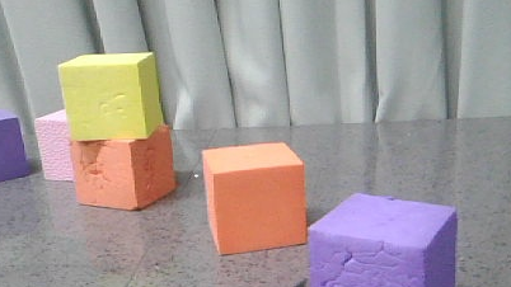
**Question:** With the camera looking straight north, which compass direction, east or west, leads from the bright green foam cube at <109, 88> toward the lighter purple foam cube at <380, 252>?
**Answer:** East

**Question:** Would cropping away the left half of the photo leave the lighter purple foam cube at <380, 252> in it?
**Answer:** Yes

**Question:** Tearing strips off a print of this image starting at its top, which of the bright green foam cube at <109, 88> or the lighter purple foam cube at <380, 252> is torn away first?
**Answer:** The bright green foam cube

